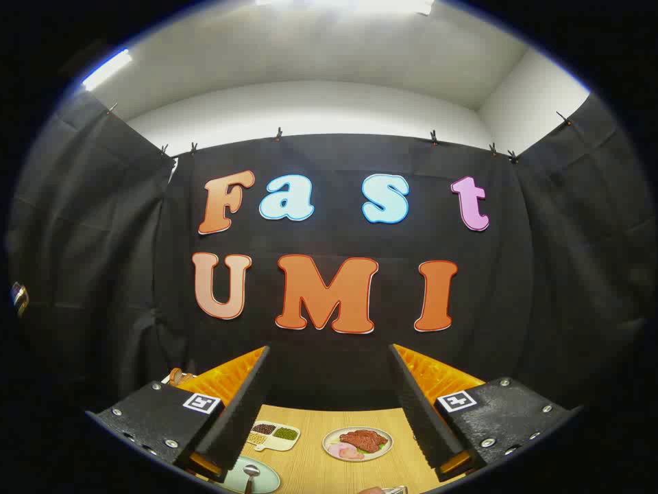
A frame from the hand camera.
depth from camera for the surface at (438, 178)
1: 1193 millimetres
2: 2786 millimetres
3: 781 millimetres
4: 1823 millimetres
3
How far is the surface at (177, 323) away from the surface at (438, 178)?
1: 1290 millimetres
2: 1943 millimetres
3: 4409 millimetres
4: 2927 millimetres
1
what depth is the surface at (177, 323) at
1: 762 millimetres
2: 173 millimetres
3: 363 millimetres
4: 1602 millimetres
1
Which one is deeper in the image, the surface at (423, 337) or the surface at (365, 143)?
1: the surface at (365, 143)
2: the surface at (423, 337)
1
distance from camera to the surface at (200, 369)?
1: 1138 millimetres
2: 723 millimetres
2
